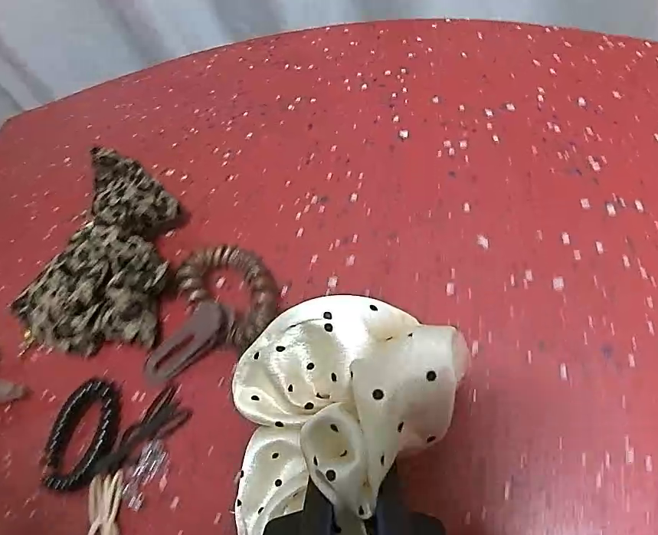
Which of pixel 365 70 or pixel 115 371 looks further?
pixel 365 70

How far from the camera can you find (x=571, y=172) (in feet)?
0.692

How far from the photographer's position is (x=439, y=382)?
108 mm

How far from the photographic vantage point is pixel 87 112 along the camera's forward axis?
396 mm

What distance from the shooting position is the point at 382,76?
0.284 meters

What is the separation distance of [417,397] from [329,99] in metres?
0.224

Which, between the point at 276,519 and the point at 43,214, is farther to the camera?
the point at 43,214

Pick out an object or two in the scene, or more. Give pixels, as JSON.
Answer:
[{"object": "cream dotted scrunchie", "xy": [339, 390]}]

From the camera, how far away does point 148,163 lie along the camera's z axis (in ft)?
1.012

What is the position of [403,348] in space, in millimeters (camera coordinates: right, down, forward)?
(18, 19, 112)

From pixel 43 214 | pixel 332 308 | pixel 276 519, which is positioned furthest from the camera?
pixel 43 214

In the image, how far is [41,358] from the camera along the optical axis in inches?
9.83

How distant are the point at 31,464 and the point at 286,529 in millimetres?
212

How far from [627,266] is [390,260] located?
0.108m

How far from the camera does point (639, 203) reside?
193mm

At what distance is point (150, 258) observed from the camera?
0.695ft

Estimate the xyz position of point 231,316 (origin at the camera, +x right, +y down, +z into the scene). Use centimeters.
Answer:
(-4.2, 2.0, 19.8)

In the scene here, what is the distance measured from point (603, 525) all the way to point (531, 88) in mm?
232
